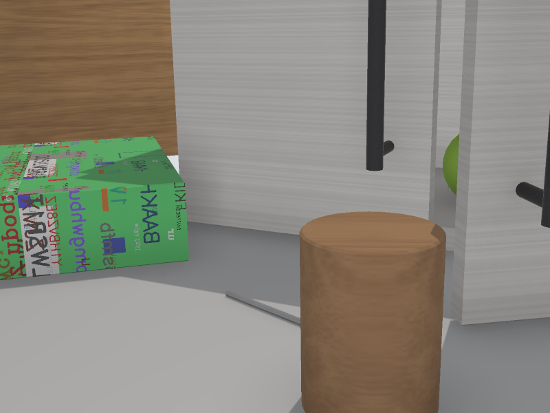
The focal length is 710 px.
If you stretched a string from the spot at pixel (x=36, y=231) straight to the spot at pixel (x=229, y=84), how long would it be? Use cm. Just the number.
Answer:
17.4
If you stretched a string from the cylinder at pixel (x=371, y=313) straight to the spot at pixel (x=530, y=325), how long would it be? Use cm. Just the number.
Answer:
15.3
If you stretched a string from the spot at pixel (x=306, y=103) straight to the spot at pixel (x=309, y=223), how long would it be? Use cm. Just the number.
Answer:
22.3
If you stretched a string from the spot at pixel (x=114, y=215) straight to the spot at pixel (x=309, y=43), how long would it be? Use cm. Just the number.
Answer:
17.7
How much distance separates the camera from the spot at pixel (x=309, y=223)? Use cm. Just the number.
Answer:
29.5
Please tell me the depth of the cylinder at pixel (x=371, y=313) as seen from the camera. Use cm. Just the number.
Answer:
26.3
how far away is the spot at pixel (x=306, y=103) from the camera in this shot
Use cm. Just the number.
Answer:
50.3
